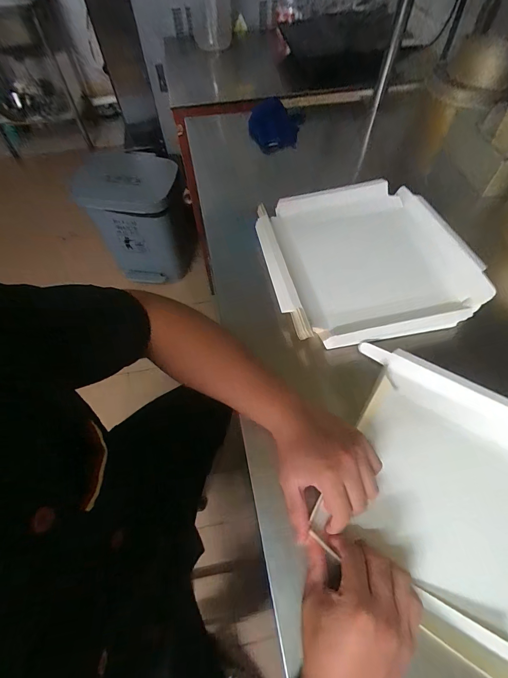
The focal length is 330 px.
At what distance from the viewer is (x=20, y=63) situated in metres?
1.908

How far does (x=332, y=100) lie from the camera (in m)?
0.936

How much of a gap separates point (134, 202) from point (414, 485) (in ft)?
4.088

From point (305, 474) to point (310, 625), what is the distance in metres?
0.129

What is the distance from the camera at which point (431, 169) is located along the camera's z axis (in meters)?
0.878

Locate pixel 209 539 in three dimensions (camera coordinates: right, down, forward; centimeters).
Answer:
(-13.8, 62.0, 102.7)

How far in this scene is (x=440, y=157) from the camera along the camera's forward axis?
848mm

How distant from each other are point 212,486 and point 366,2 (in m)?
1.656

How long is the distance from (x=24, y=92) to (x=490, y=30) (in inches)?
96.48

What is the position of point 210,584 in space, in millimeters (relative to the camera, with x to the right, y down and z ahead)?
(-128, 715, 969)

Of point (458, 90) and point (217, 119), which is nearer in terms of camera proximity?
point (458, 90)

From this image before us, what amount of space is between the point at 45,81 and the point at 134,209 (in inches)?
57.25

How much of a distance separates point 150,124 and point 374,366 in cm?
157.7

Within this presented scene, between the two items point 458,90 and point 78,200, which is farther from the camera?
point 78,200

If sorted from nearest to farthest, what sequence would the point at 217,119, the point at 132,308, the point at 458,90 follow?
the point at 132,308
the point at 458,90
the point at 217,119

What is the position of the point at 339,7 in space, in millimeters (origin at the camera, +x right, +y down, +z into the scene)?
(283, -1096, 1098)

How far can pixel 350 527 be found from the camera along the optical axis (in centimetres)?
37.9

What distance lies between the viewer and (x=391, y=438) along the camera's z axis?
428mm

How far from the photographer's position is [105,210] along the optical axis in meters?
1.241

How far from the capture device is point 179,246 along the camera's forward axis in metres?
1.375

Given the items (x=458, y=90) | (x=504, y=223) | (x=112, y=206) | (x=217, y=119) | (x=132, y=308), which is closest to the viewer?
(x=132, y=308)

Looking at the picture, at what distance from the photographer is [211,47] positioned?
1092 mm
